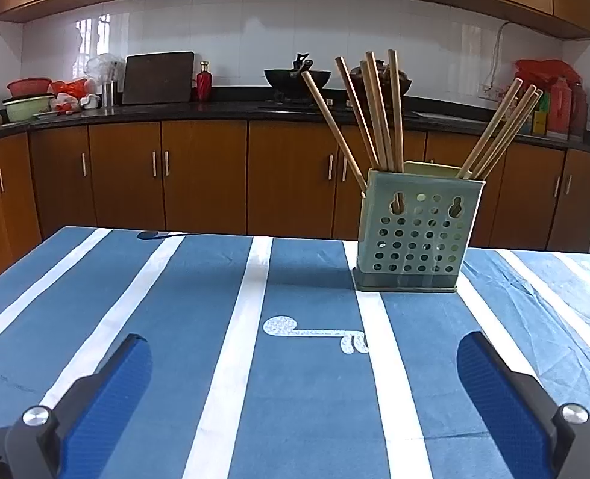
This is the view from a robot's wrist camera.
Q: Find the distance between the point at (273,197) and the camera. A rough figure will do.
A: About 157 centimeters.
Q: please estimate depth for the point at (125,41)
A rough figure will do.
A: 179 centimeters.
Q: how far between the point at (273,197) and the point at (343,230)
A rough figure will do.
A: Somewhere around 34 centimeters.
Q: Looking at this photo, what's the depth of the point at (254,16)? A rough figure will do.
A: Its depth is about 176 centimeters.
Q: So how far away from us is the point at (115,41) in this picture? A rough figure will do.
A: Depth: 179 centimeters.
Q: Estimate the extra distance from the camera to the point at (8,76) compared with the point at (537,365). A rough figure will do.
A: Depth difference is 140 centimeters.
